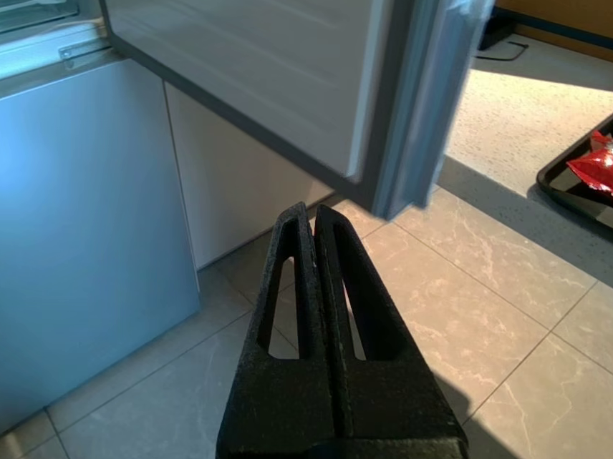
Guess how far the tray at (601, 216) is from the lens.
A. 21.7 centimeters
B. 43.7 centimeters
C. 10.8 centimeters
B
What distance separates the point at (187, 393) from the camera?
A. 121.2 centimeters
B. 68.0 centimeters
A
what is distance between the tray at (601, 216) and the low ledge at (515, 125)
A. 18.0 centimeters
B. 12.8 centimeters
A
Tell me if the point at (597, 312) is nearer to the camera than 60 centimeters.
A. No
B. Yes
A
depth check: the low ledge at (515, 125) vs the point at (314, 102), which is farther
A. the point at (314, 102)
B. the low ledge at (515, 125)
B
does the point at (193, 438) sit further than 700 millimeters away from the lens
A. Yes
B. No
A
